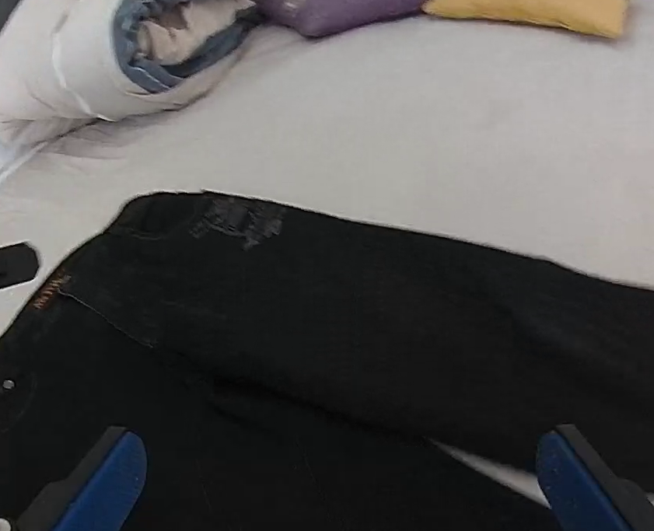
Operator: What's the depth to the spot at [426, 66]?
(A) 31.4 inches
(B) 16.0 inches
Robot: A
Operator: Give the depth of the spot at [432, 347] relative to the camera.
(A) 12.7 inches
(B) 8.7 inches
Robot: A
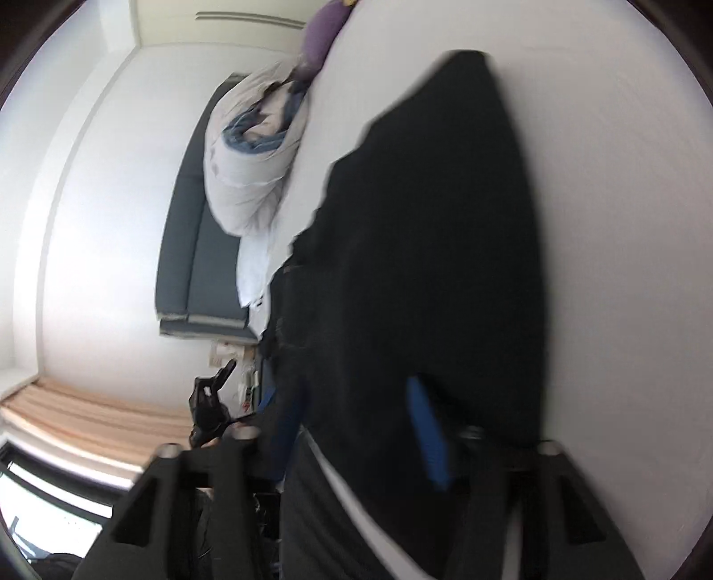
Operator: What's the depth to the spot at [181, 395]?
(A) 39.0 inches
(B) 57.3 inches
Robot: B
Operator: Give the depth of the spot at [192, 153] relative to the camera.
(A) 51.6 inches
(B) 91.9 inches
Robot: A
